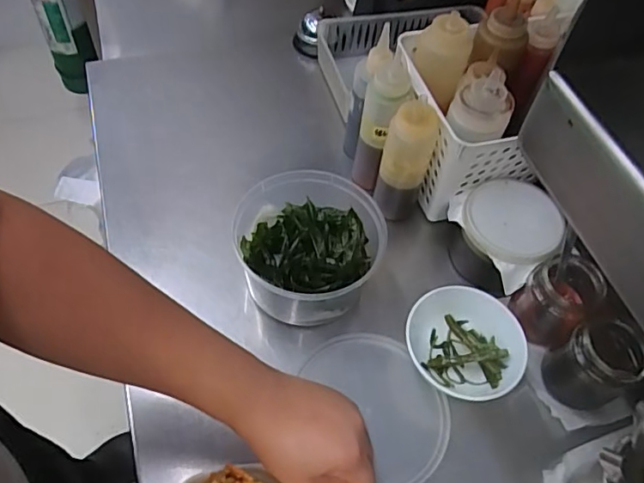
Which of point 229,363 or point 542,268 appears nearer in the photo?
point 229,363

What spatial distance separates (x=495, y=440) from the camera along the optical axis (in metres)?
0.533

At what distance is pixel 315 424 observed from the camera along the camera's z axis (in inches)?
14.67

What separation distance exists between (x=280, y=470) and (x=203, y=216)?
320 mm

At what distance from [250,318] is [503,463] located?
0.293m

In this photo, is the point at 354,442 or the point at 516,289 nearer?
the point at 354,442

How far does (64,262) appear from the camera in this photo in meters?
0.320

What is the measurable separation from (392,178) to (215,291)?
22.4cm

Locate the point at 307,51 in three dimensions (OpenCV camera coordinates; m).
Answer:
(-0.021, -0.279, 0.776)

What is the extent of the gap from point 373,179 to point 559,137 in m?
0.441

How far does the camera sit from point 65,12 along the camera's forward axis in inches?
56.48

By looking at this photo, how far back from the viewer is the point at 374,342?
0.531m

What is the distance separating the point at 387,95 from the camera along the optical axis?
20.58 inches

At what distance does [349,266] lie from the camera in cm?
51.4

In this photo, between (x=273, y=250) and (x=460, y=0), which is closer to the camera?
(x=273, y=250)

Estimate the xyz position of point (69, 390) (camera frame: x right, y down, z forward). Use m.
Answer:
(-0.612, 0.360, 1.261)

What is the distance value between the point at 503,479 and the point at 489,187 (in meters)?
0.296

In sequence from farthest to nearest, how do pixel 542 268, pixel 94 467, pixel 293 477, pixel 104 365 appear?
pixel 94 467 → pixel 542 268 → pixel 293 477 → pixel 104 365

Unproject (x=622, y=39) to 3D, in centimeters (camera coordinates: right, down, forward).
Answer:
(9.9, -6.6, 17.6)

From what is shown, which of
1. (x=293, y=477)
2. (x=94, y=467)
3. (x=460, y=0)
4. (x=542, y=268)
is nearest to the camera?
(x=293, y=477)

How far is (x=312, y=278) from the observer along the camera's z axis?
0.493 m

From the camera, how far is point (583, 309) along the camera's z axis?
1.582 ft

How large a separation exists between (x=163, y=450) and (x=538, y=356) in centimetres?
37.4
